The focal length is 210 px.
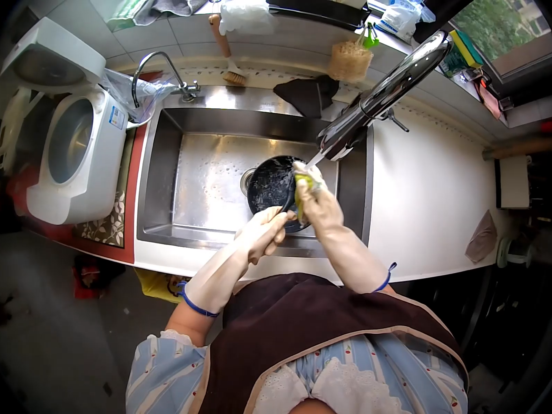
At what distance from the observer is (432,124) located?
1.917ft

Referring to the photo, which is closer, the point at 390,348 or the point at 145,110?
the point at 390,348

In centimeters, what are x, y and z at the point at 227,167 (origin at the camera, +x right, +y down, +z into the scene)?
(-17.3, -13.9, 73.2)

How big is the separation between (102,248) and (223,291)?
44.4cm

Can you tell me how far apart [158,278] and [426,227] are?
0.961 metres

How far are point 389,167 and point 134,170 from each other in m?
0.741

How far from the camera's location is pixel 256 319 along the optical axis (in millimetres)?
275

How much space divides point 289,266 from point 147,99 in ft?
1.834

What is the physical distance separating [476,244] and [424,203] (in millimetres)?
392

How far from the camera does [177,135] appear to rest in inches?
27.07

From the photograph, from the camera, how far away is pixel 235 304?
0.403 meters

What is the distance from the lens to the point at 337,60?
37.5cm

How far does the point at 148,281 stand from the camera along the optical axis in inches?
24.37

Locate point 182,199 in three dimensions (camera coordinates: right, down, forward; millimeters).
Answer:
(-336, -25, 709)

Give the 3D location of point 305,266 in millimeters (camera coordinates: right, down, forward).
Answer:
(70, 144, 494)

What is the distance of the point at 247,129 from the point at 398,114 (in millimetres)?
645

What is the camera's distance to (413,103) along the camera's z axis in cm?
56.1

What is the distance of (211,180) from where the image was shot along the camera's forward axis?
744 mm

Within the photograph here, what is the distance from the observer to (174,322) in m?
0.313

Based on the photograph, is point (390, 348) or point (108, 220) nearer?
point (390, 348)
